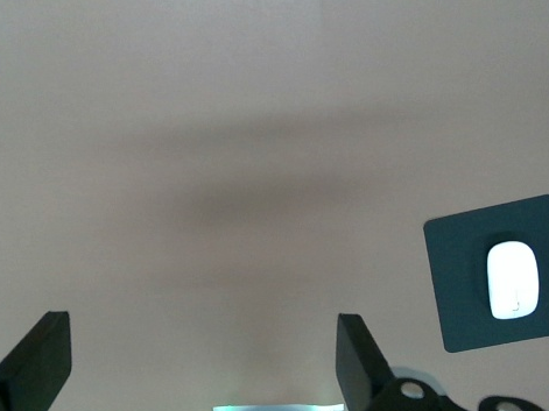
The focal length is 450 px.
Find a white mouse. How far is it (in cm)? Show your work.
Position in the image: (512, 280)
Opposite edges: (487, 282), (537, 278)
Size in the image = √((537 - 487)² + (282 - 278)²) = 50 px
True size ≈ 6.0 cm
Depth = focal length × true size / size in the image = 450 × 6.0 / 50 = 54.0 cm
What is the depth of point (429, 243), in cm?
58.1
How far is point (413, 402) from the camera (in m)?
0.100
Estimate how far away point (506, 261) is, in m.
0.564
